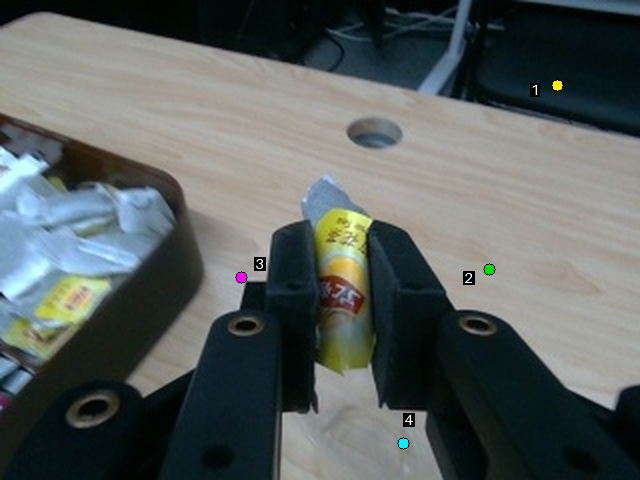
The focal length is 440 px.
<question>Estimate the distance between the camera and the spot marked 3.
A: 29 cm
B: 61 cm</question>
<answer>A</answer>
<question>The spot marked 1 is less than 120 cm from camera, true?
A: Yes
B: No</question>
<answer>A</answer>
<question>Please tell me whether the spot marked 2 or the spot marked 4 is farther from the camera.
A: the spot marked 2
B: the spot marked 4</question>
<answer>A</answer>
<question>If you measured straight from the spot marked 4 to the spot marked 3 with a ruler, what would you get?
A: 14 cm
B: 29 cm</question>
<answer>A</answer>
